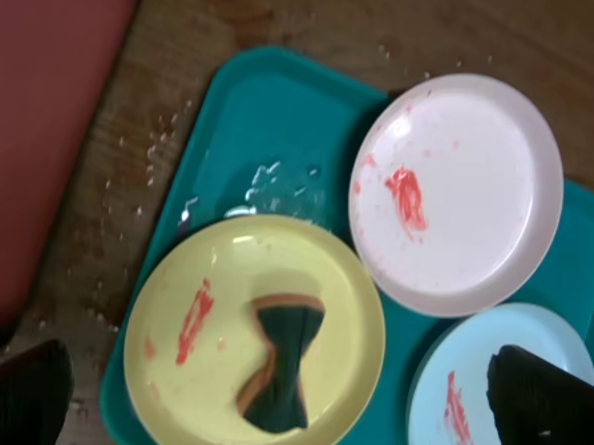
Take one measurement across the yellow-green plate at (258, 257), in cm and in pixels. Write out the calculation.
Real size ≈ 18.6 cm
Edge pixels: (128, 332), (384, 332)
Apparent size = 384 - 128 = 256 px
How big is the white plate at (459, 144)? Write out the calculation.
Real size ≈ 18.8 cm
Edge pixels: (456, 75), (456, 315)
Apparent size = 315 - 75 = 240 px
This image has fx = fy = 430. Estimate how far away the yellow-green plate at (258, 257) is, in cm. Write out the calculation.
Distance = focal length × real size / apparent size = 430 × 18.6 / 256 = 31.2 cm
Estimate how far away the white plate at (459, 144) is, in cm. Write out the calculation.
Distance = focal length × real size / apparent size = 430 × 18.8 / 240 = 33.7 cm
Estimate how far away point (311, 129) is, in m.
0.330
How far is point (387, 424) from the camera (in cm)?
35.4
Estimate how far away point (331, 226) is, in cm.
33.6
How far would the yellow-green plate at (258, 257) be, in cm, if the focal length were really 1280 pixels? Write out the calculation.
Distance = focal length × real size / apparent size = 1280 × 18.6 / 256 = 93.0 cm
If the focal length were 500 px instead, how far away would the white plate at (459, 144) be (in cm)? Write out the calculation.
Distance = focal length × real size / apparent size = 500 × 18.8 / 240 = 39.2 cm
